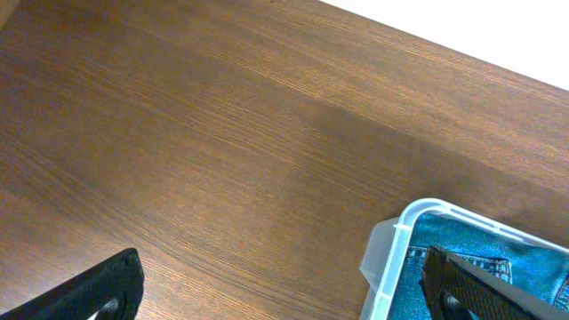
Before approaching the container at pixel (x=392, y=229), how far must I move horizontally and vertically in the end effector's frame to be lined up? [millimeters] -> right: 93 mm and down: 90 mm
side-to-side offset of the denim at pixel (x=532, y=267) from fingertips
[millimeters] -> right: 194 mm
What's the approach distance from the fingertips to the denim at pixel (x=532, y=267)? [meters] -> about 0.095 m
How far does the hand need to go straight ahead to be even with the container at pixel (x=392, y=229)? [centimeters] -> about 12.6 cm
